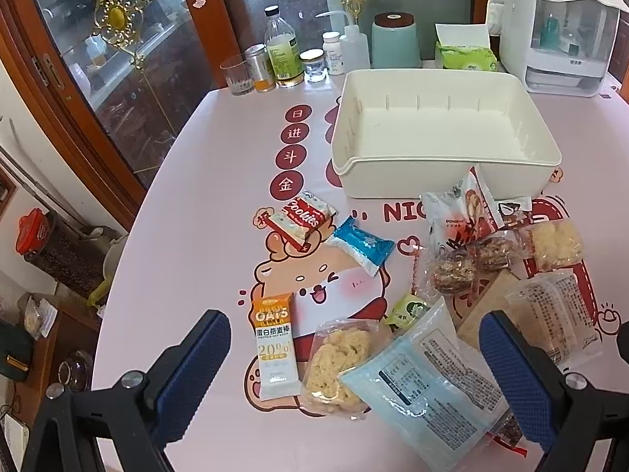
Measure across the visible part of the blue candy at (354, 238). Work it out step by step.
Real size ≈ 7.4 cm
Edge pixels: (338, 227), (386, 261)
Size in the image = √((386 − 338)² + (261 − 227)²) = 59 px
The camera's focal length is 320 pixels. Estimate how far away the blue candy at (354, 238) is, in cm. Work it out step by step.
Distance = focal length × real size ÷ size in the image = 320 × 7.4 ÷ 59 = 40.1 cm
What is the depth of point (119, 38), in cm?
59.7
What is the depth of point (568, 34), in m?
0.452
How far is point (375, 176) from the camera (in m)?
0.400
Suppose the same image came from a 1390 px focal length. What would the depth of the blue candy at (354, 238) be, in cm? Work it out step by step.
Distance = focal length × real size ÷ size in the image = 1390 × 7.4 ÷ 59 = 174.3 cm
